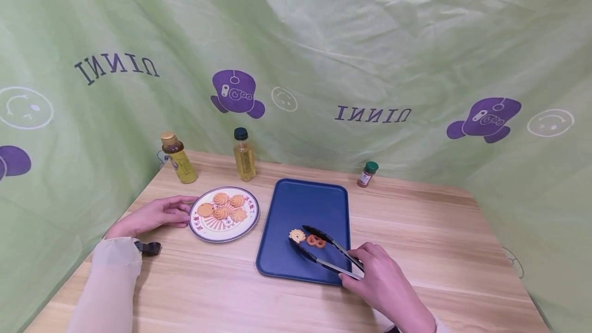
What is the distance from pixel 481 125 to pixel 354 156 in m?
0.321

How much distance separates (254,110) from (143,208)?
14.31 inches

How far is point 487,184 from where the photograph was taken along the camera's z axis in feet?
2.094

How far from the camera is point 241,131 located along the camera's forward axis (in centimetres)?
53.7

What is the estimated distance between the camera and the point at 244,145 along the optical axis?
582 mm

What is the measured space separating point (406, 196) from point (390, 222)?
14.2cm

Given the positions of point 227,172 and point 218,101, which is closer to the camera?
point 218,101

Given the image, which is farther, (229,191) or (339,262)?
(229,191)

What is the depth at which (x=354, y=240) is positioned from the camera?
21.49 inches

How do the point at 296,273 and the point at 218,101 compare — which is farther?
the point at 218,101

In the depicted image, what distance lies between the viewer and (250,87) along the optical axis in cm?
51.1

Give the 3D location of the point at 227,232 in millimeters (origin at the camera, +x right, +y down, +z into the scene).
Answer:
(-175, 183, 543)

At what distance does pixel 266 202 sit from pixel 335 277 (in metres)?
0.268

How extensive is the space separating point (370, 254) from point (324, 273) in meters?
0.147

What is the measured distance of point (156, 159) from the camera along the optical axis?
72.0 centimetres

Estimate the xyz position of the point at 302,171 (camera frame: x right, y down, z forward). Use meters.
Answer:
(0.018, 0.019, 0.731)

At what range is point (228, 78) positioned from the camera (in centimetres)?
49.1

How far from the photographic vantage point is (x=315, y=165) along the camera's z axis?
750mm

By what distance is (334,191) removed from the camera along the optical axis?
0.660 metres

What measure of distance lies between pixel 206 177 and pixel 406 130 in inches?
23.45

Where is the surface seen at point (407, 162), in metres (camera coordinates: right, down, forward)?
(0.344, -0.014, 0.671)
